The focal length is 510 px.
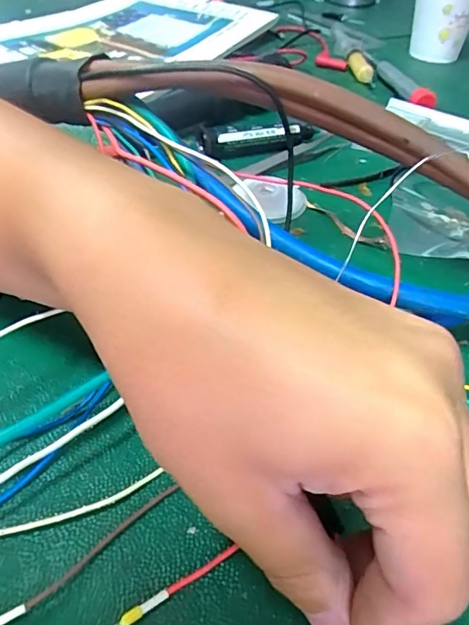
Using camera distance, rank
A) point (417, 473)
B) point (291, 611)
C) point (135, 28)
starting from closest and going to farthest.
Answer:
point (417, 473) → point (291, 611) → point (135, 28)

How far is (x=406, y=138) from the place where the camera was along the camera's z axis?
237mm

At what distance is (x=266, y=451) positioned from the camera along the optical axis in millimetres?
111

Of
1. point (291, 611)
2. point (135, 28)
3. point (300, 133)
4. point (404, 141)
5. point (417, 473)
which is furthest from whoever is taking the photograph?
point (135, 28)

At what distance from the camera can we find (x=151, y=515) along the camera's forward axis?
0.185 m

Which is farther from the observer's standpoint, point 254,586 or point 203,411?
point 254,586

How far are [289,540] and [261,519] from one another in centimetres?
1.0

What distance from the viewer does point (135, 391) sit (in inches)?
4.96

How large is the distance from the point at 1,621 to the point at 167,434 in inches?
3.71

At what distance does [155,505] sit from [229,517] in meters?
0.065

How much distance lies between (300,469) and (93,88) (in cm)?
21.4

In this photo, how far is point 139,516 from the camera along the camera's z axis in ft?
0.607

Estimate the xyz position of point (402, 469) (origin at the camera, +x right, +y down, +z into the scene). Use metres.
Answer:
(0.034, 0.031, 0.101)

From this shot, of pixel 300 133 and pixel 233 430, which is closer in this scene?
pixel 233 430

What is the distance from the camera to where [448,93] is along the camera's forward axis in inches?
22.74

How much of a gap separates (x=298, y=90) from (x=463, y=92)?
1.387ft

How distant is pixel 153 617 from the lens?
16.2 centimetres

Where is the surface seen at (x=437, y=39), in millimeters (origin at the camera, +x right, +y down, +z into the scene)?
(218, -293, 539)

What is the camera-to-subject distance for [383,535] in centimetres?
11.1

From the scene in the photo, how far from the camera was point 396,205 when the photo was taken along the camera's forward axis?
12.82 inches

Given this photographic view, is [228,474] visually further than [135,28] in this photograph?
No

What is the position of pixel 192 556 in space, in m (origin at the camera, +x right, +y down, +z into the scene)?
(-0.014, 0.084, 0.178)
